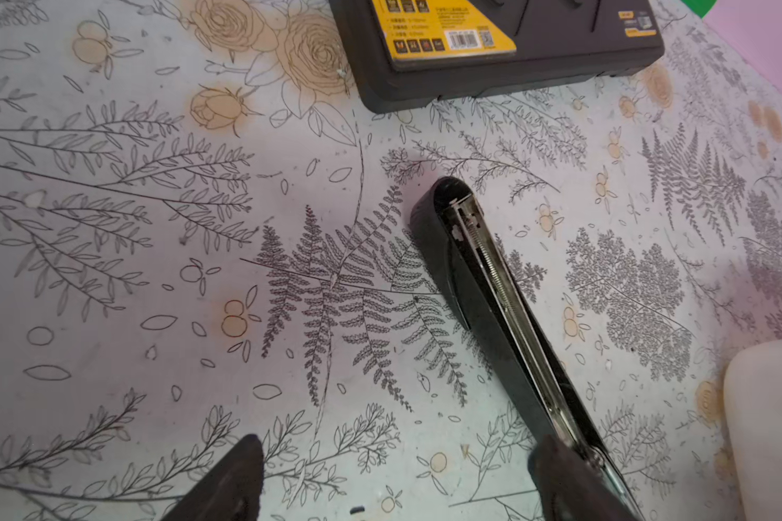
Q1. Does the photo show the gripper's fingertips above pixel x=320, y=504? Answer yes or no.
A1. Yes

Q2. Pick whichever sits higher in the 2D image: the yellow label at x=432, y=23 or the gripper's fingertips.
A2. The yellow label at x=432, y=23

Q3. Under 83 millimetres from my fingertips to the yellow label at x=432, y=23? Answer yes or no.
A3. No

